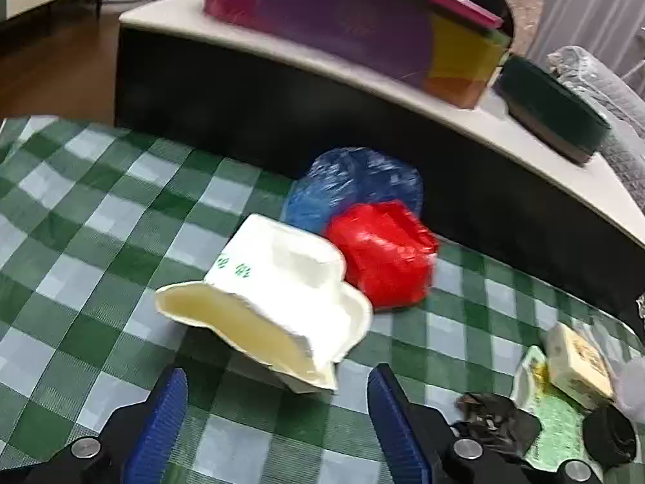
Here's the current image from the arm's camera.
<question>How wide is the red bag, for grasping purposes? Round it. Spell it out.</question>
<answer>Eight centimetres</answer>
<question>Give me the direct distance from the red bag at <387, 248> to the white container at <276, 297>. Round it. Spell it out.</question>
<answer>Eight centimetres</answer>
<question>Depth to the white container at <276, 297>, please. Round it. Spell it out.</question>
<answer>Twenty-three centimetres</answer>
